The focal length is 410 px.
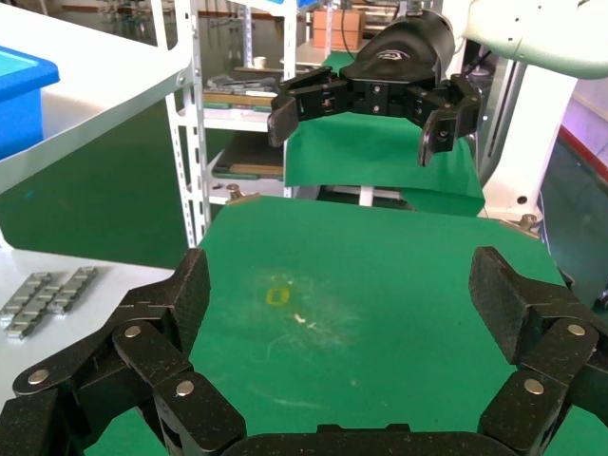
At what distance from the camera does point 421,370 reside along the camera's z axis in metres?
0.527

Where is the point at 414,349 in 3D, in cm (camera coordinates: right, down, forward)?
(15.0, 16.4, 55.5)

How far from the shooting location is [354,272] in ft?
2.262

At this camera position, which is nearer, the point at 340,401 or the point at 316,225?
the point at 340,401

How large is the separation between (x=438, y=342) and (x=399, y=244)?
0.768ft

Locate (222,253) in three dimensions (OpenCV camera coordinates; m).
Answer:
(-0.139, 0.043, 0.712)

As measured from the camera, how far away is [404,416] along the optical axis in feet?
1.543

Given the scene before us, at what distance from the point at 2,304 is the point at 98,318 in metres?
0.176

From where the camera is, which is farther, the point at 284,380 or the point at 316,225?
the point at 316,225

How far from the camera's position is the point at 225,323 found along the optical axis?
22.71 inches

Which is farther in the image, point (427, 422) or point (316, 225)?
point (316, 225)

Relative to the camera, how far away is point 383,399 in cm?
48.8

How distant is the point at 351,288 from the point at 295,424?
0.810ft

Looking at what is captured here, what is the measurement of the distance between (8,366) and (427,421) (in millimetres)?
599

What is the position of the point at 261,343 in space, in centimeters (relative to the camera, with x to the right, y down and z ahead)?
(-5.6, 15.4, 55.0)

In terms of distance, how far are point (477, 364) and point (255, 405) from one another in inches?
11.58

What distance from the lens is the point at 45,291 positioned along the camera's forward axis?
74.8cm

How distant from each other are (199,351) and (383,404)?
0.239 metres

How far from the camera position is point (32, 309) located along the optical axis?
70.1 centimetres

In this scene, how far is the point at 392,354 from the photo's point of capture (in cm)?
54.5

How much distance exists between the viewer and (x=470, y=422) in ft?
1.534
